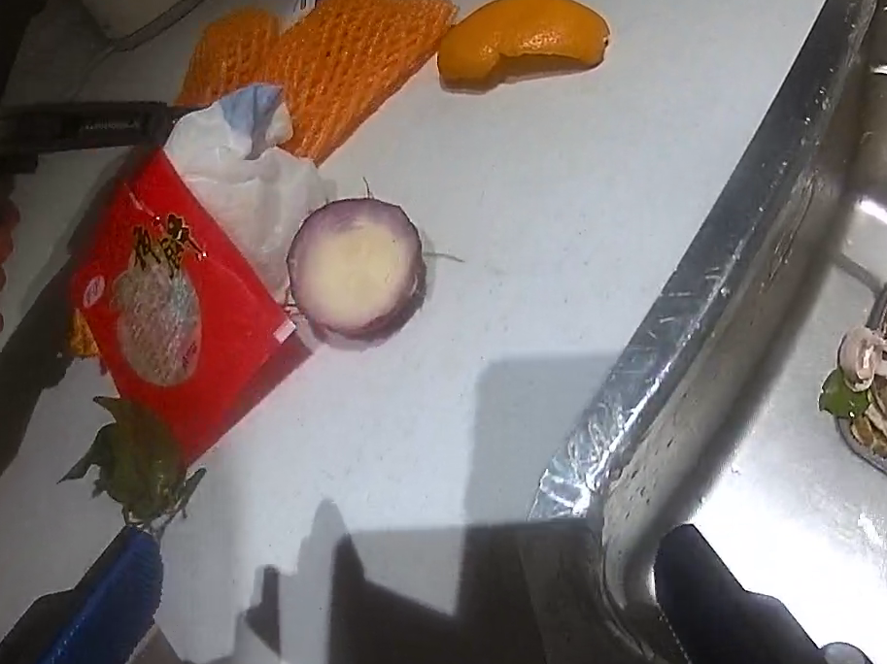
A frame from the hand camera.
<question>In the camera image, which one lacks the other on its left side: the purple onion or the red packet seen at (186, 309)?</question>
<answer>the red packet</answer>
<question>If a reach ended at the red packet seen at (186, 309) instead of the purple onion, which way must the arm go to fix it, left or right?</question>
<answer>right</answer>
